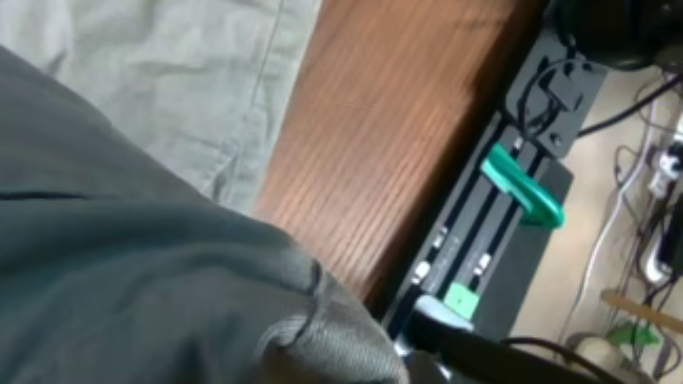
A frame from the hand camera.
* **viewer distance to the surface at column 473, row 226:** 0.449 meters
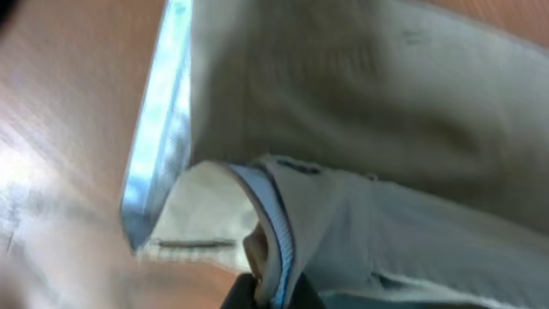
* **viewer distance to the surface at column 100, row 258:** 0.245 meters
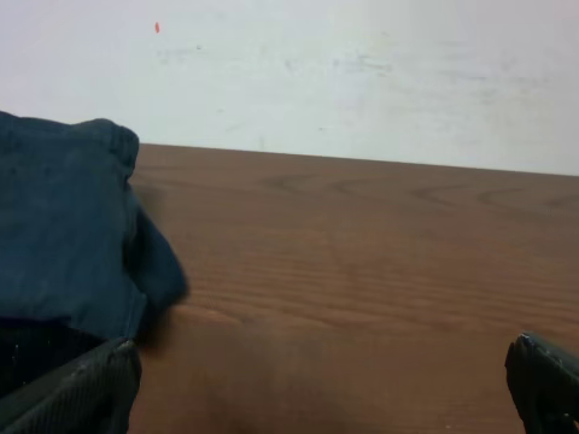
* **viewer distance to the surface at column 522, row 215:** 0.486 meters
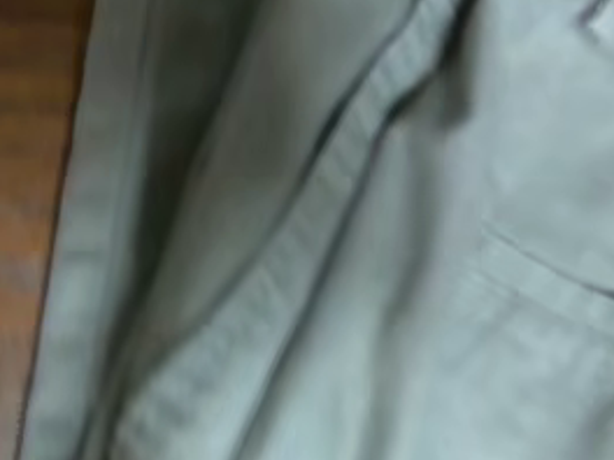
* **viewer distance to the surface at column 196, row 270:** 0.190 meters
